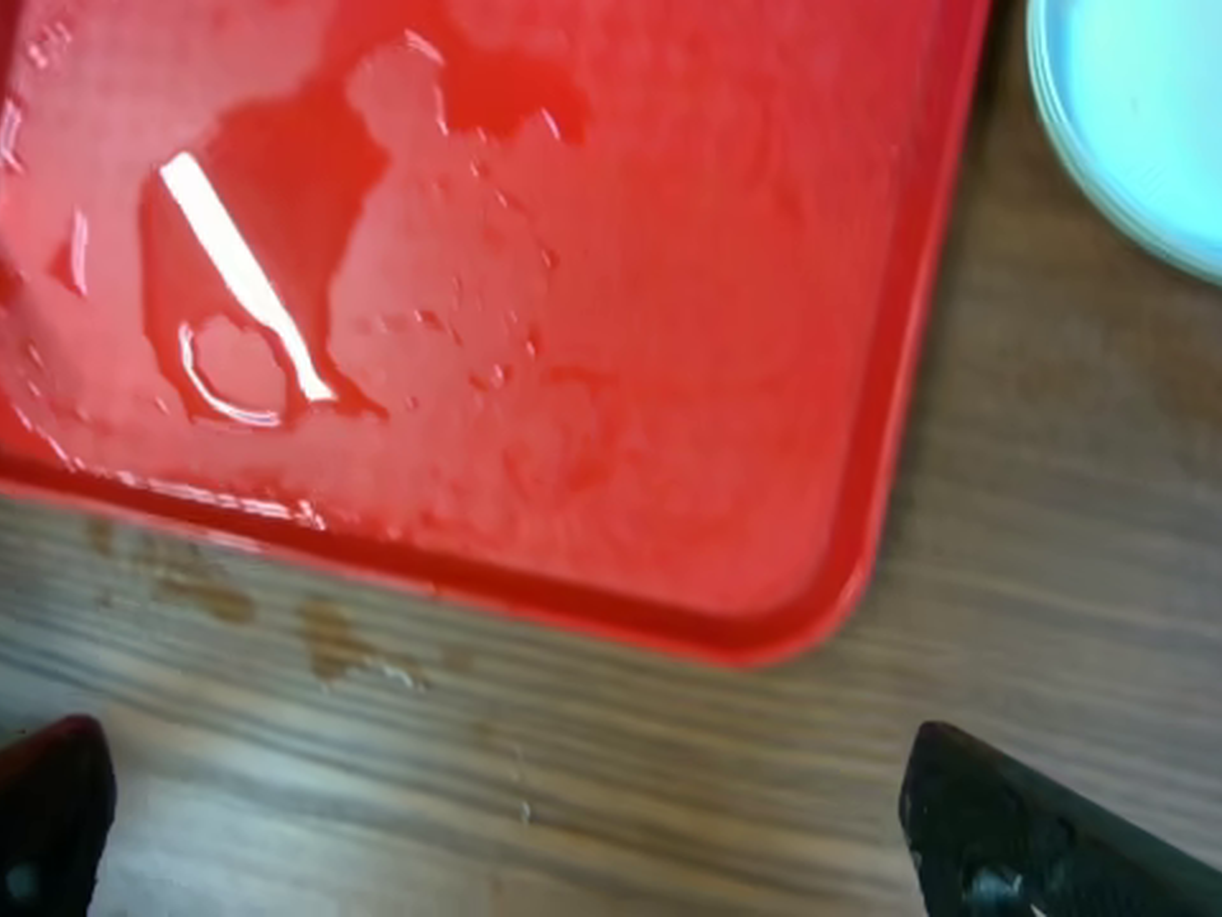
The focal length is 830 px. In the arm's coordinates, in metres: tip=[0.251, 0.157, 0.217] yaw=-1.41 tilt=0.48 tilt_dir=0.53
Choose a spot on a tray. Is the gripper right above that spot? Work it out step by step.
Tray: at (462, 304)
Spot straight below the gripper: (619, 558)
Offset right in the image ~ -0.062 m
Offset up in the image ~ 0.099 m
Image right, in the arm's axes = (cos(yaw), sin(yaw)) = (cos(-1.41), sin(-1.41)) = (0.160, -0.987)
Image up, in the arm's axes = (-sin(yaw), cos(yaw)) = (0.987, 0.160)
Move = offset right * image right + offset up * image up = -0.062 * (0.160, -0.987) + 0.099 * (0.987, 0.160) = (0.088, 0.077) m
Target = tip + move = (0.251, 0.157) + (0.088, 0.077) = (0.339, 0.234) m
Distance to move = sqrt(0.088**2 + 0.077**2) = 0.117 m
Lined up (within 0.02 m)? 0.117 >= 0.02, so no
